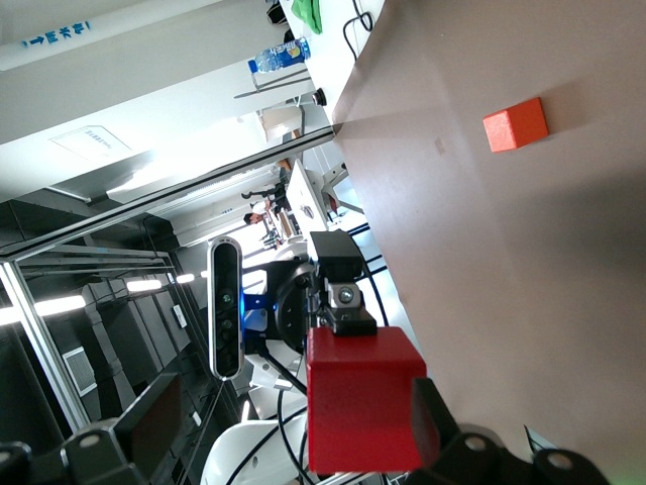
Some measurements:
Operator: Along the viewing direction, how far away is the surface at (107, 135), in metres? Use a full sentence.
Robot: The z-distance from the camera to the surface at (107, 135) is 2.57 m.
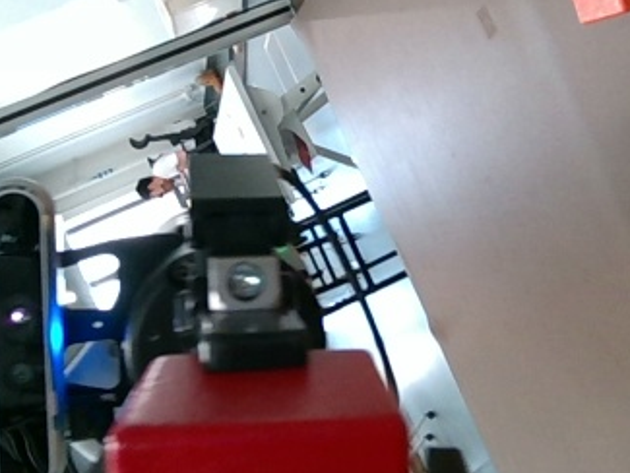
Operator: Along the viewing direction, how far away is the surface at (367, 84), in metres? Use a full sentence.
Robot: The z-distance from the camera to the surface at (367, 84) is 1.14 m.
